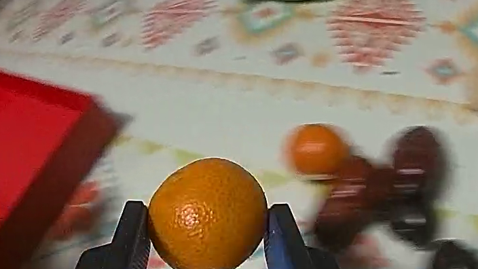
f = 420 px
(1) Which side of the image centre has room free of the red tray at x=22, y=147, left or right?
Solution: right
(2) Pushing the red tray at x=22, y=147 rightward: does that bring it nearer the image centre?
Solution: yes
